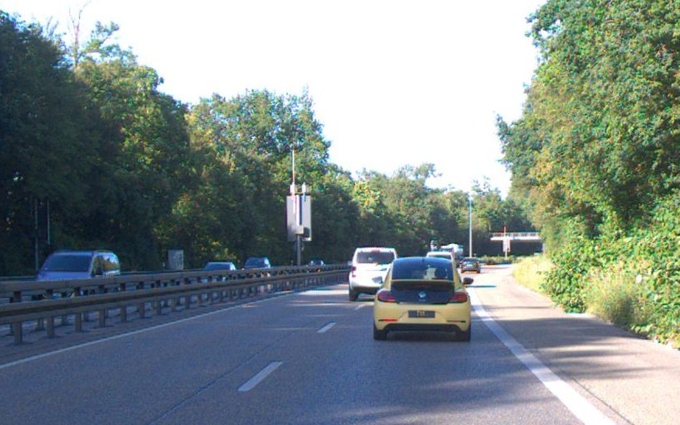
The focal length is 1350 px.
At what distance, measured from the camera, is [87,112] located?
75629 mm

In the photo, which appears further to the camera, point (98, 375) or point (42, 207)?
point (42, 207)

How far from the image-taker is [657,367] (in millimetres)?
18371

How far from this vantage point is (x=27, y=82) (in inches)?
2490

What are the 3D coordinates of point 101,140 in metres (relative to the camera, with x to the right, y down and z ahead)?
(-13.20, -3.79, 76.04)

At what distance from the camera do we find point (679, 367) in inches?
719

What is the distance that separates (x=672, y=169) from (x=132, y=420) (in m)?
36.4

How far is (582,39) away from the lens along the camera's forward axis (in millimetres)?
44732

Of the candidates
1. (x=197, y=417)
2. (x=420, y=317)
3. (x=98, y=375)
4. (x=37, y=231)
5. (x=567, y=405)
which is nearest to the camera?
(x=197, y=417)

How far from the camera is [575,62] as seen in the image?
161 ft

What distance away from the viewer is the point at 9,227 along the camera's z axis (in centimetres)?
7606

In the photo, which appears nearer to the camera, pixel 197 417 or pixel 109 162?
pixel 197 417

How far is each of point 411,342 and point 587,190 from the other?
128ft

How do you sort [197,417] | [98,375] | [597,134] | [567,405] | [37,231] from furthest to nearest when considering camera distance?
1. [37,231]
2. [597,134]
3. [98,375]
4. [567,405]
5. [197,417]

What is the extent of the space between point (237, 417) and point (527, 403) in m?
3.06

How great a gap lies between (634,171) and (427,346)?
30.8 m

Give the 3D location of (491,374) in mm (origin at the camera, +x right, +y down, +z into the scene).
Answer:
(1937, 1980, 17115)

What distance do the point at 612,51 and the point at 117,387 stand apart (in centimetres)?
3039

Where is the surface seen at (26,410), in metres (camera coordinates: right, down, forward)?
(-3.01, 1.81, 13.13)

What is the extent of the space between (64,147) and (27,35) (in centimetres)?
558

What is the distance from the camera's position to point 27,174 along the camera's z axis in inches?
2565

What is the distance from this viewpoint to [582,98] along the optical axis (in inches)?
1990

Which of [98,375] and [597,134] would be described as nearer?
[98,375]
